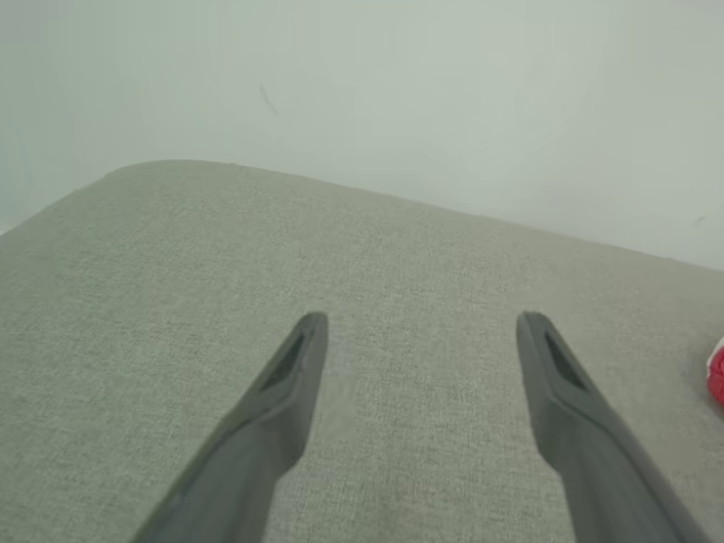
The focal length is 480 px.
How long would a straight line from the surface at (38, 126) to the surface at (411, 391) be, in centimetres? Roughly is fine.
roughly 67 cm
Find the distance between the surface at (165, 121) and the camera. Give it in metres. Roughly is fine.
roughly 0.63 m
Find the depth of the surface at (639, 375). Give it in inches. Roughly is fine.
roughly 10 in
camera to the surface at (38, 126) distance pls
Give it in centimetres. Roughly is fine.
roughly 67 cm
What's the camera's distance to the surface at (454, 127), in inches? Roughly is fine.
roughly 22 in
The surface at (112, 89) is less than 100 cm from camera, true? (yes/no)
yes
